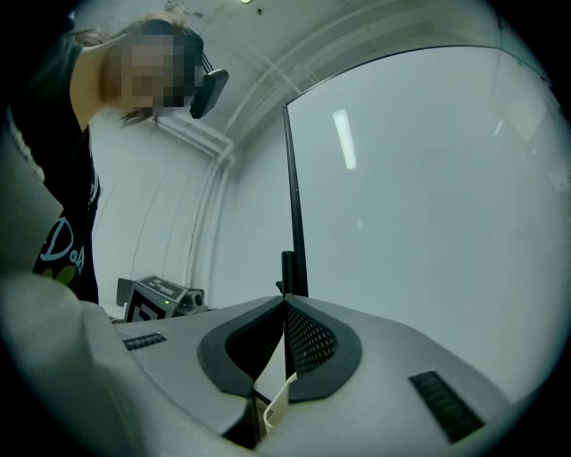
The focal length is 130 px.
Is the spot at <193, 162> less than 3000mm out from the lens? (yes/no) yes
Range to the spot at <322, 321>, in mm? ~70mm
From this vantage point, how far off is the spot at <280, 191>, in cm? ~111cm
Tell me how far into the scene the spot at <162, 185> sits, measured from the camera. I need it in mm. ~1106mm
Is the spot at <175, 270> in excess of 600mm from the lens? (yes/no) yes
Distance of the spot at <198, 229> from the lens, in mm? ~1271mm
